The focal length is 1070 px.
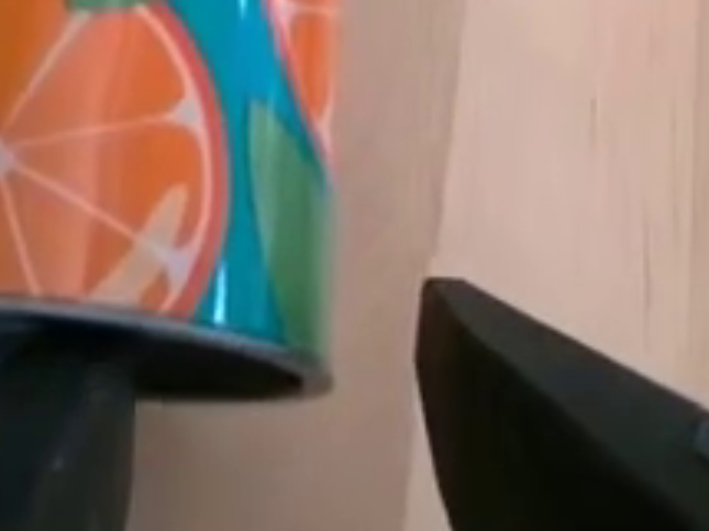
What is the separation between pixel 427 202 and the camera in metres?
0.168

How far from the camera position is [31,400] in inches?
2.97

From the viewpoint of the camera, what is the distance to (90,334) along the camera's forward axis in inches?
3.43

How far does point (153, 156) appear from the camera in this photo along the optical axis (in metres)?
0.088

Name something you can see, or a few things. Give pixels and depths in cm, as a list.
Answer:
- orange-label can (41, 67): 8.5 cm

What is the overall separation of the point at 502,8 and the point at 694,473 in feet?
0.408

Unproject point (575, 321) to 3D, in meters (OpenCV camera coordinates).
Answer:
(0.033, 0.008, 0.174)

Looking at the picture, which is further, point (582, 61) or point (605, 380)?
point (582, 61)

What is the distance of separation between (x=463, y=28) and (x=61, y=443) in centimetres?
12.6

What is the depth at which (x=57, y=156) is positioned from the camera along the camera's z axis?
0.085m

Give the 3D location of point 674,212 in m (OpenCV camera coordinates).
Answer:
(0.052, -0.009, 0.188)

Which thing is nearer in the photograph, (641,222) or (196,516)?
(196,516)

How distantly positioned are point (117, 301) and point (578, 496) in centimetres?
3.7

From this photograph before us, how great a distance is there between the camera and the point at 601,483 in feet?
0.244

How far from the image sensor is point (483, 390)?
0.092 metres

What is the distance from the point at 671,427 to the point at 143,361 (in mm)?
46

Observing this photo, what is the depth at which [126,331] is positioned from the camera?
0.289 ft

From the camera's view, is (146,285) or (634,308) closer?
(146,285)
